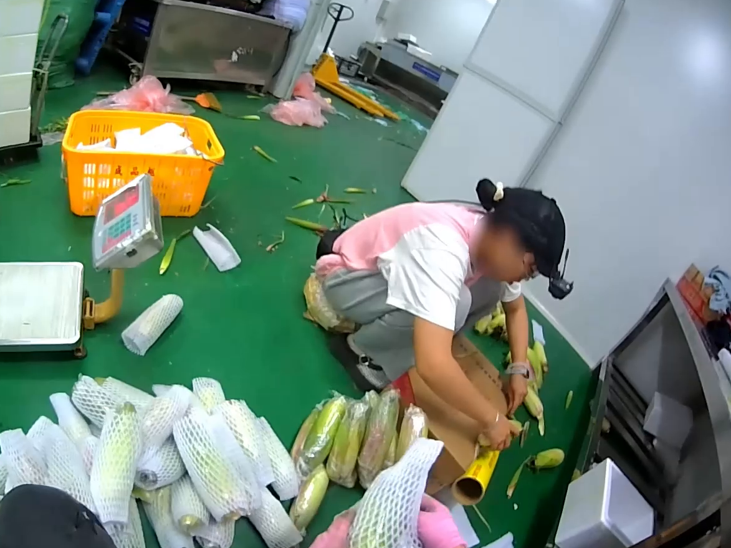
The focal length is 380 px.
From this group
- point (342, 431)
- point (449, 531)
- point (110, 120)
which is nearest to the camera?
point (449, 531)

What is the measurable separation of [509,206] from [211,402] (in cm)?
86.0

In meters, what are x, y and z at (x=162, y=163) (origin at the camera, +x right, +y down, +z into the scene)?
(-0.687, -0.396, 1.153)

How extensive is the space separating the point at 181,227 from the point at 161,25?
5.909ft

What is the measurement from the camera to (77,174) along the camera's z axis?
100.4 cm

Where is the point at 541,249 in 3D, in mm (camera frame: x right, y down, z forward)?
(407, -58, 814)

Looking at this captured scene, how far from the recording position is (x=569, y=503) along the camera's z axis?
90.4cm

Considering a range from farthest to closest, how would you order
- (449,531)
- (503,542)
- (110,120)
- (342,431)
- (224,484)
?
(110,120) → (503,542) → (342,431) → (224,484) → (449,531)

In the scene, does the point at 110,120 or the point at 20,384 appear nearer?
the point at 20,384

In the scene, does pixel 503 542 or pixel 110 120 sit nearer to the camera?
pixel 503 542

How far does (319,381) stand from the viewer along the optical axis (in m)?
1.085

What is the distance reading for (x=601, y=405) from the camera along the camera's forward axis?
1.480 meters

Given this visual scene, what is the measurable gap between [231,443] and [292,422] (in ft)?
0.787

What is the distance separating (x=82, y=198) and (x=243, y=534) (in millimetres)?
1220

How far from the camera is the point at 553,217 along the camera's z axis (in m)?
0.816

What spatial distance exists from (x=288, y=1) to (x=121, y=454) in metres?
3.336

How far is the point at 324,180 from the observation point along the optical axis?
2.277 metres

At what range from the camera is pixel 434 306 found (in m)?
0.847

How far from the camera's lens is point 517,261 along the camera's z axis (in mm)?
870

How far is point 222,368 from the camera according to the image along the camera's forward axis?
0.949 m

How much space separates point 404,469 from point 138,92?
2.447 metres

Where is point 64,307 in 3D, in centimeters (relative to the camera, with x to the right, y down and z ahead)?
(-74.4, 7.8, 73.6)
